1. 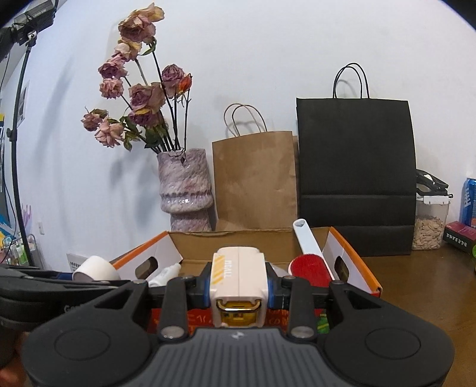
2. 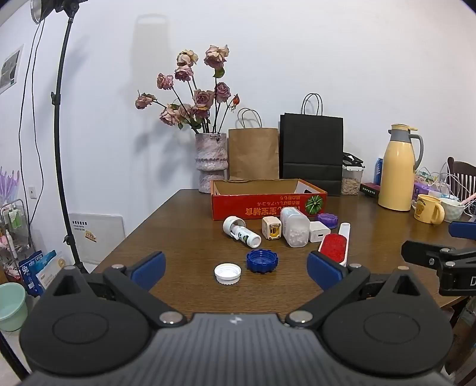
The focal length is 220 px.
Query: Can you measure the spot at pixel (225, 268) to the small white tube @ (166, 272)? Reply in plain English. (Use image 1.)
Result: I'd say 22.7 cm.
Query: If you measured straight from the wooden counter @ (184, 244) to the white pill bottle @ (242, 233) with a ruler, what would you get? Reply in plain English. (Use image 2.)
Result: Close to 12.5 cm.
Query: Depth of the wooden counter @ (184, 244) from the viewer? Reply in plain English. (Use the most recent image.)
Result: That's 46.0 cm.
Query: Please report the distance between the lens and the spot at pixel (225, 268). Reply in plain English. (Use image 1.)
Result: It's about 11.9 cm away.
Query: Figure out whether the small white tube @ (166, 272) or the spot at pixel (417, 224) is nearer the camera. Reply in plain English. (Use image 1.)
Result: That would be the small white tube @ (166, 272).
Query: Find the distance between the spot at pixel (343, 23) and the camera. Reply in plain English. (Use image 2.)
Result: I'd say 75.2 cm.
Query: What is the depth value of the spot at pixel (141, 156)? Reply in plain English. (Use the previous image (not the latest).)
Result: Maybe 65.6 cm.
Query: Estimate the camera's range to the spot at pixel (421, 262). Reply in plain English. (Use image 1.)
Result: I'd say 32.2 cm.
